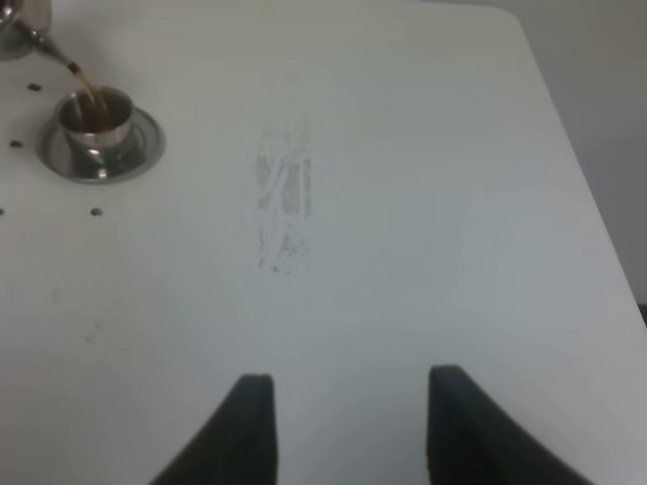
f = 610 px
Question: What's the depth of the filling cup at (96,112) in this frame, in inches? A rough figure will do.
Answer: 19in

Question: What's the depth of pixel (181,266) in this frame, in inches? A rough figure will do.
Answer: 17in

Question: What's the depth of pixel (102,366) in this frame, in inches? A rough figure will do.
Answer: 15in

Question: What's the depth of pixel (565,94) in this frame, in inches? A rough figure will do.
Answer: 30in

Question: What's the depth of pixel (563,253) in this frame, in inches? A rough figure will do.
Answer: 19in

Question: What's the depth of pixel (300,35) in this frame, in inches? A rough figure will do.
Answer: 25in

